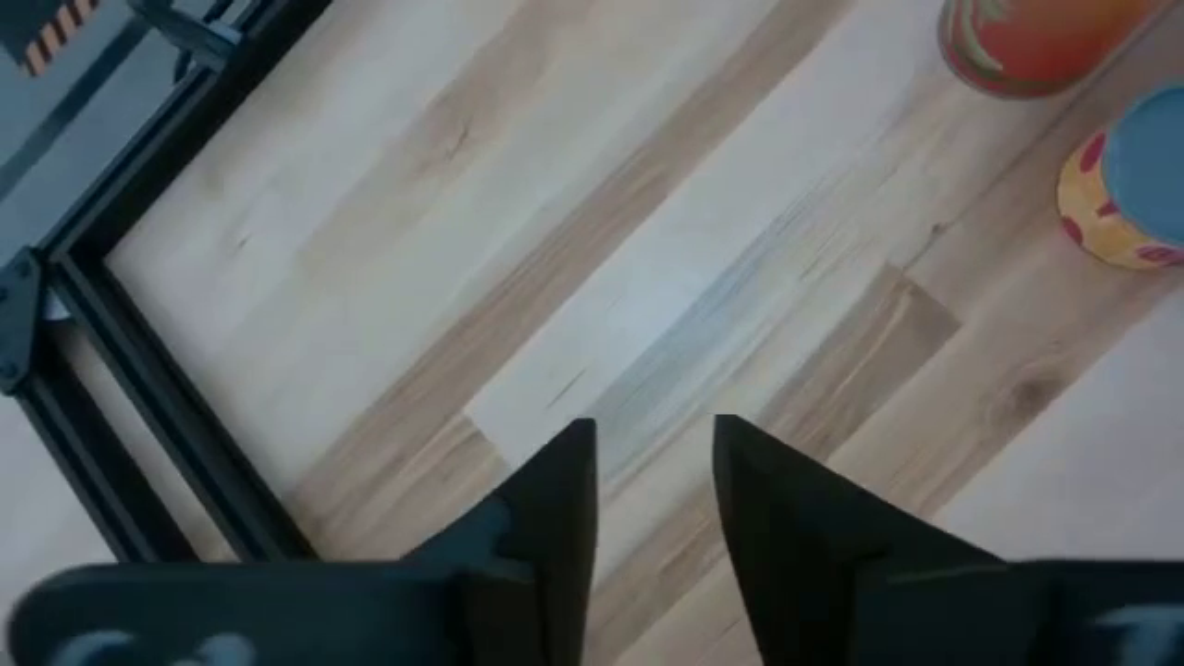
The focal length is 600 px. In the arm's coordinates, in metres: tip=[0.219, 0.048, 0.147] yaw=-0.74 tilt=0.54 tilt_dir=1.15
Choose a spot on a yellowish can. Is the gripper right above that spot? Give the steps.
Yellowish can: pixel (1120, 191)
Spot straight below the gripper: (691, 437)
Offset right in the picture ≈ 0.158 m
Offset up in the picture ≈ 0.087 m
Picture right, in the arm's axes = (cos(yaw), sin(yaw)) = (cos(-0.74), sin(-0.74)) = (0.738, -0.674)
Picture up, in the arm's axes = (-sin(yaw), cos(yaw)) = (0.674, 0.738)
Move = offset right × picture right + offset up × picture up = 0.158 × (0.738, -0.674) + 0.087 × (0.674, 0.738) = (0.175, -0.042) m
New position = tip + move = (0.219, 0.048) + (0.175, -0.042) = (0.394, 0.006) m
Distance to move = √(0.175² + (-0.042)²) = 0.180 m
Lined up (within 0.02 m)? 0.180 ≥ 0.02, so no
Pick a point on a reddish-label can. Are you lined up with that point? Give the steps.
Reddish-label can: pixel (1025, 47)
Spot straight below the gripper: (691, 437)
Offset right in the picture ≈ 0.129 m
Offset up in the picture ≈ 0.141 m
Picture right, in the arm's axes = (cos(yaw), sin(yaw)) = (cos(-0.74), sin(-0.74)) = (0.738, -0.674)
Picture up, in the arm's axes = (-sin(yaw), cos(yaw)) = (0.674, 0.738)
Move = offset right × picture right + offset up × picture up = 0.129 × (0.738, -0.674) + 0.141 × (0.674, 0.738) = (0.190, 0.017) m
New position = tip + move = (0.219, 0.048) + (0.190, 0.017) = (0.409, 0.065) m
Distance to move = √(0.190² + 0.017²) = 0.191 m
Lined up (within 0.02 m)? 0.191 ≥ 0.02, so no
